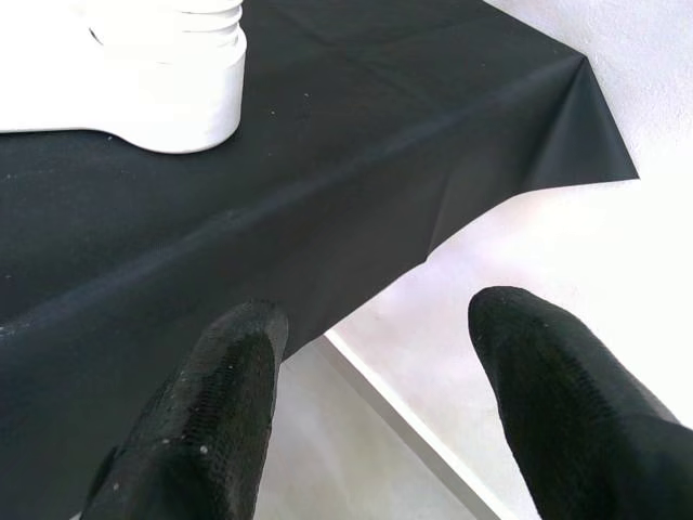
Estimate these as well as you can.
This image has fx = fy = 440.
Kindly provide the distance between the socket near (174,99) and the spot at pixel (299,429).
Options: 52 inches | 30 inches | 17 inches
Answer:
30 inches
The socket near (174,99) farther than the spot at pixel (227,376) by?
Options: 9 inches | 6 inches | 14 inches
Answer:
6 inches
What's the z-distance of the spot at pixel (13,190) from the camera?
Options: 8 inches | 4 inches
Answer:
8 inches
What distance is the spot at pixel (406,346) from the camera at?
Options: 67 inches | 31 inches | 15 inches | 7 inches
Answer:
31 inches
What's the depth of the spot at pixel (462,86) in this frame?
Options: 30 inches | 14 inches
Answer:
14 inches
